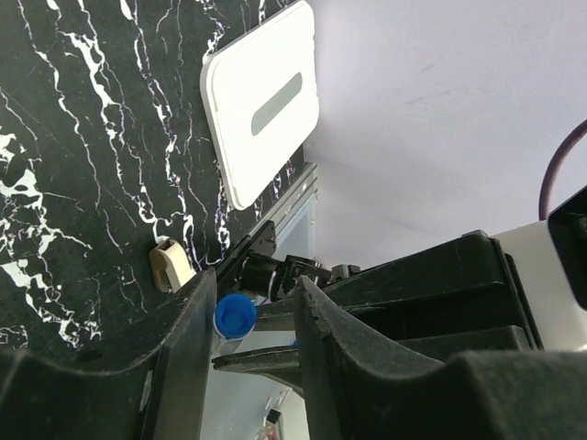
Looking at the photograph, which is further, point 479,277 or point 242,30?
point 242,30

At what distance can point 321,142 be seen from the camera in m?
0.775

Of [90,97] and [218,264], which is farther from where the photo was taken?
[218,264]

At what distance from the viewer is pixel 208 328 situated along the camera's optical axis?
12.0cm

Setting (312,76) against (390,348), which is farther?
(312,76)

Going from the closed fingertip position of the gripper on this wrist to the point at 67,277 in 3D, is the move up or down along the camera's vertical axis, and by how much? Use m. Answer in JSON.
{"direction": "down", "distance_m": 0.031}

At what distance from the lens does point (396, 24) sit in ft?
1.992

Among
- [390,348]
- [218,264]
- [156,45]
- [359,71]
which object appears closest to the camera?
[390,348]

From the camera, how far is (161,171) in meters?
0.413

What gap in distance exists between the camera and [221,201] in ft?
1.749

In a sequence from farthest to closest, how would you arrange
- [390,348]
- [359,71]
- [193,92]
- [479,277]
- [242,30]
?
[359,71], [242,30], [193,92], [479,277], [390,348]

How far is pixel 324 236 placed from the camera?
35.84 inches

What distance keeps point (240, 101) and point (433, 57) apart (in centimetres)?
31.1

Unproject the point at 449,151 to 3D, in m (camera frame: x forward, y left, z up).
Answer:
(0.684, -0.258, 0.114)

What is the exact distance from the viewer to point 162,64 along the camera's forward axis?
38.3 cm

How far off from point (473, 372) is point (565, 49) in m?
0.657

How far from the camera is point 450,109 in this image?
0.645 meters

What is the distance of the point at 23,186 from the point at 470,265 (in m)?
0.298

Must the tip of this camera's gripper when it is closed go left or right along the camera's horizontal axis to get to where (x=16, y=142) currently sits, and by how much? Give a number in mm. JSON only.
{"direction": "left", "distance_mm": 183}

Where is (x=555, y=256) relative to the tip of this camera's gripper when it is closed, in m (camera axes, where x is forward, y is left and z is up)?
(0.027, -0.126, 0.004)

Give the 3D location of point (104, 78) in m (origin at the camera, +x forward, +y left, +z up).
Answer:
(0.323, 0.161, 0.121)

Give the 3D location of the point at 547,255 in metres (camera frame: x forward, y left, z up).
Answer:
(0.177, -0.107, -0.015)

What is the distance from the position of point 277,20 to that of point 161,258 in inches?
14.30

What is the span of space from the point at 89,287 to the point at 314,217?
58.5 cm

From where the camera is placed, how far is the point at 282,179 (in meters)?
0.702

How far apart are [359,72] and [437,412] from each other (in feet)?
2.263

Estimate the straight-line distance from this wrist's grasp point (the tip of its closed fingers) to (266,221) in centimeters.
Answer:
52.5
